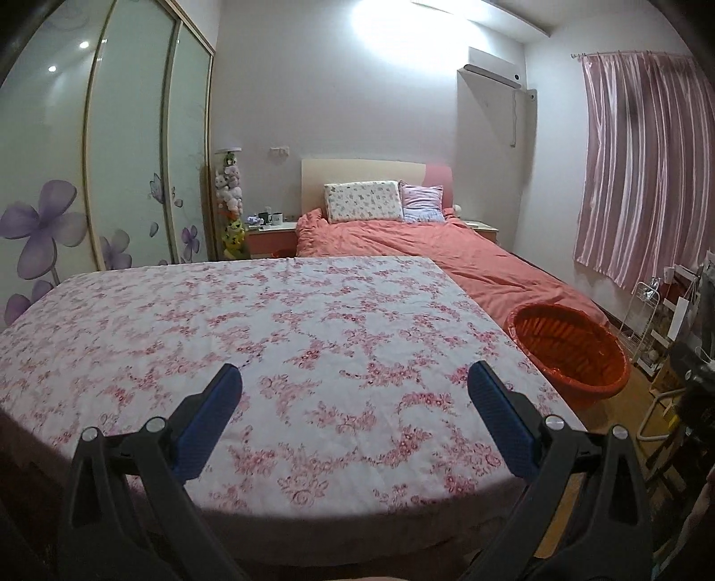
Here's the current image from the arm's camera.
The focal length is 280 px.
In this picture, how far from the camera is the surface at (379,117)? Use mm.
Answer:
The camera is 2205 mm from the surface at (379,117).
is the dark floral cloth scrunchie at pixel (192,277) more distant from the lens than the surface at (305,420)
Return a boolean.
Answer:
The camera can't see the dark floral cloth scrunchie from here.
